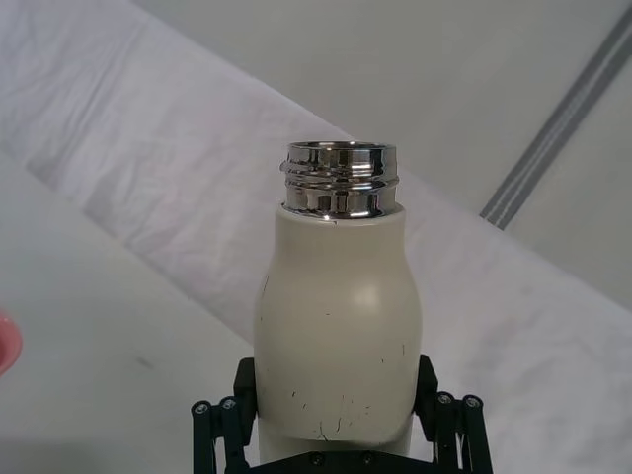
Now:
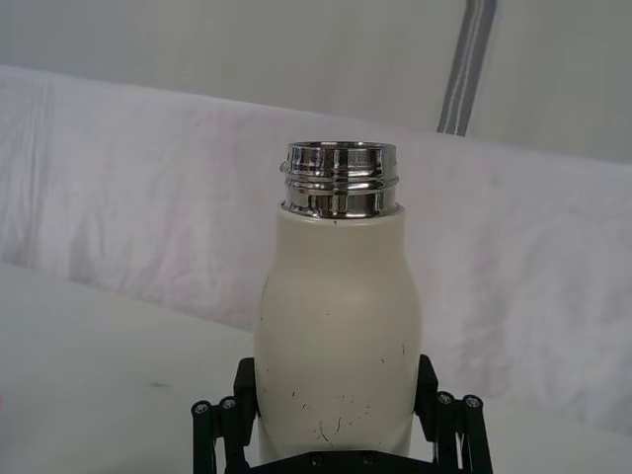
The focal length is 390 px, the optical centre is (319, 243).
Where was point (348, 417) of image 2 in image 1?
moved
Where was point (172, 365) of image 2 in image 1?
[163, 345]
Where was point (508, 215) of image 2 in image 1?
[524, 322]
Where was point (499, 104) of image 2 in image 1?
[545, 210]
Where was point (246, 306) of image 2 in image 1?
[244, 306]
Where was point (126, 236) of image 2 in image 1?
[156, 194]
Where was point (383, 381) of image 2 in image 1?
moved
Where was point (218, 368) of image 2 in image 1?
[205, 364]
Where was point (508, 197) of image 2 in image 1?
[531, 305]
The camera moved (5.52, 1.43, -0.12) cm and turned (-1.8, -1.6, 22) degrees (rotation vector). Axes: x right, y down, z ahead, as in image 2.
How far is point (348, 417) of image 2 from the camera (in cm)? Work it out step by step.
Match in image 1: it moved, so can't triangulate
Depth by eye ~ 13.9 cm
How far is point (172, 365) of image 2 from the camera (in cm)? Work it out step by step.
Match in image 1: (163, 345)
Lens distortion: small
Without the rotation = (163, 345) rotated by (1.8, 1.6, -22) degrees = (223, 379)
Parallax in x = 223 - 172 = 51 px
Pixels from centre = 223 - 319 = -96 px
Depth = (focal length * move right - pixels from centre * move ahead) / parallax = (390 * 5.52 - (-96) * (-0.12)) / 51 = (2152.8 - 11.52) / 51 = 2141.28 / 51 = 42.0 cm
